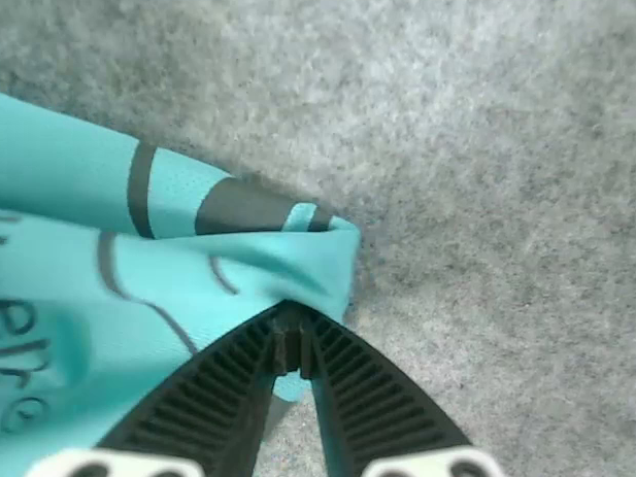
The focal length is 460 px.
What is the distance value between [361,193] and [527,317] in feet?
0.206

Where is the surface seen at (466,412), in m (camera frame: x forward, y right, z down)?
(0.149, 0.048, 0.056)

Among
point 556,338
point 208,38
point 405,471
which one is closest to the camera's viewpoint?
point 405,471

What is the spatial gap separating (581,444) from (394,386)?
0.101 metres

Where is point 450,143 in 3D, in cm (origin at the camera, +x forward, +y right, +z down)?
(11.9, 3.4, -2.4)

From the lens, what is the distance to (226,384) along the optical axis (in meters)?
0.093

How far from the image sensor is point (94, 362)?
0.428ft

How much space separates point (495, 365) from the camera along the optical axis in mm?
143

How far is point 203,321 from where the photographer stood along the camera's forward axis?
128mm

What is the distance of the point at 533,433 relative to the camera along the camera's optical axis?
151 mm

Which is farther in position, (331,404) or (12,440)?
(12,440)

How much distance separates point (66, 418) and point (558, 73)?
6.27 inches

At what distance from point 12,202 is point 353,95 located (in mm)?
88

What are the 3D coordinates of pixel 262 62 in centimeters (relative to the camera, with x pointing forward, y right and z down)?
(11.4, -1.3, -4.3)

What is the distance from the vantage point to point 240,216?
11.9 centimetres

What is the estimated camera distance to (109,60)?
115 millimetres

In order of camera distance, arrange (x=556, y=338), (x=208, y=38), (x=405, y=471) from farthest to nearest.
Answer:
(x=556, y=338) > (x=208, y=38) > (x=405, y=471)

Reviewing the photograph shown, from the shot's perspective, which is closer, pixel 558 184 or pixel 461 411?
pixel 558 184

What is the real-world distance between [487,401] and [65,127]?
0.468ft

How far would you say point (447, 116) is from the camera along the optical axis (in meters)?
0.117

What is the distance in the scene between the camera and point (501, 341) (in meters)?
0.139

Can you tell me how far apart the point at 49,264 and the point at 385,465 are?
9.4cm
